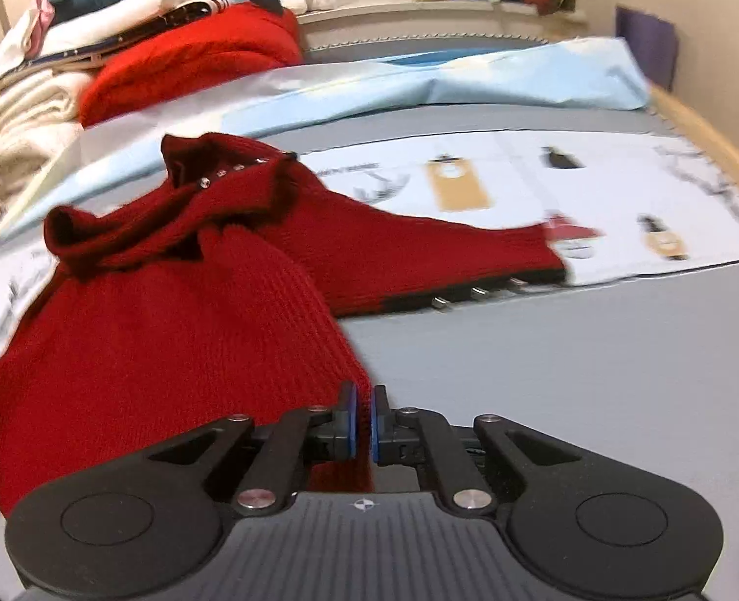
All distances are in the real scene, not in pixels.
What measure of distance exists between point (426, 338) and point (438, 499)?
0.234m

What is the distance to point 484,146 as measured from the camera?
0.477 meters

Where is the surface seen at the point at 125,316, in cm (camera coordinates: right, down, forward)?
(-21.8, 1.4, 27.8)

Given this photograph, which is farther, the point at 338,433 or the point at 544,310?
the point at 544,310

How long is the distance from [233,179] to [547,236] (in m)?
0.321

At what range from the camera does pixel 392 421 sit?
0.101 meters

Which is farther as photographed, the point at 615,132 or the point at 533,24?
the point at 533,24

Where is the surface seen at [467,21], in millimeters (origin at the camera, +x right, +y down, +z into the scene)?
(338, -951, 954)

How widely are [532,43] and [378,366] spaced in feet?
4.001

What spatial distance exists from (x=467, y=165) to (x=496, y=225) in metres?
0.125

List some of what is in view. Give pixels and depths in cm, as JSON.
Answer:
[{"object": "printed white sheet", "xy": [613, 198], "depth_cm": 37.5}, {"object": "sweater", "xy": [148, 320], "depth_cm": 26.9}, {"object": "light blue cloth", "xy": [466, 80], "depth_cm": 57.6}, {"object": "bright red knit", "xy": [192, 57], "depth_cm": 58.9}]

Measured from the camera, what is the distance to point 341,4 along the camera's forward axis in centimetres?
97.0

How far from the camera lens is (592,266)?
1.029ft

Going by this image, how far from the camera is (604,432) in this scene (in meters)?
0.214

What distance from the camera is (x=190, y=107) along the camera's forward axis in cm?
69.0

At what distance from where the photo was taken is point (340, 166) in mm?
484

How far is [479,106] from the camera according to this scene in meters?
0.570

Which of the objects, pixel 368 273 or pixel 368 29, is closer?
pixel 368 273
